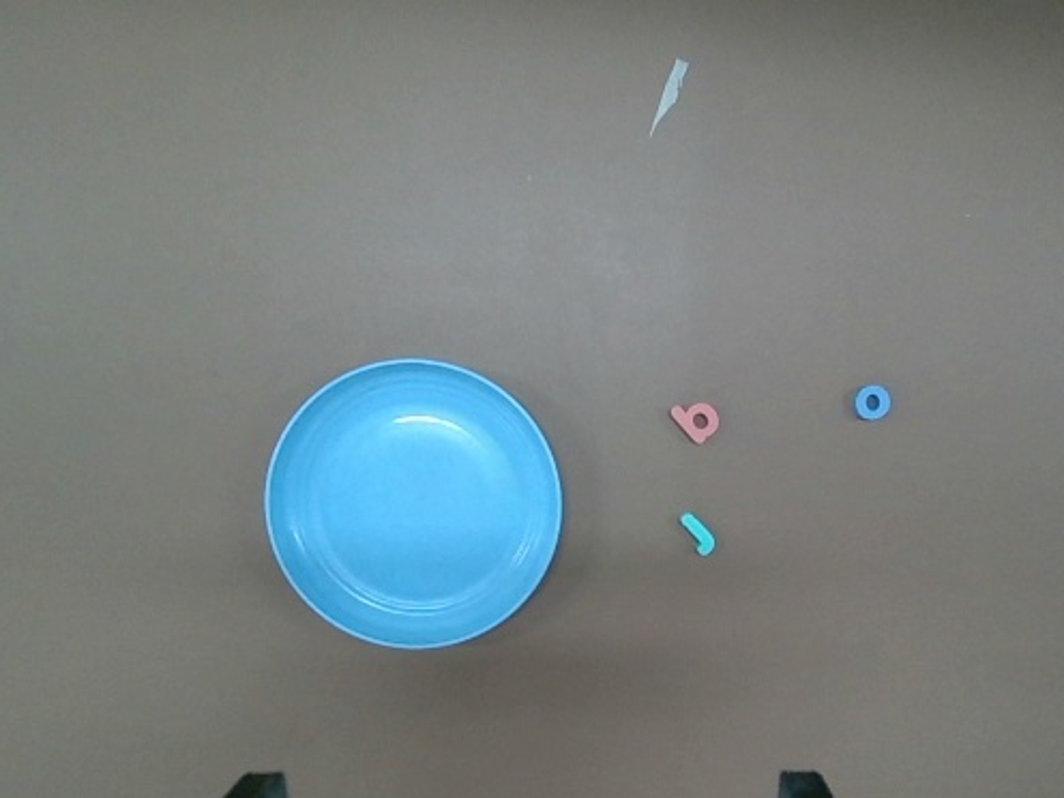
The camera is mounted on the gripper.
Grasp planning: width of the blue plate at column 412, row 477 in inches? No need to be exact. 8 inches.
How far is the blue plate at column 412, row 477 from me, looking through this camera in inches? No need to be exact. 23 inches.
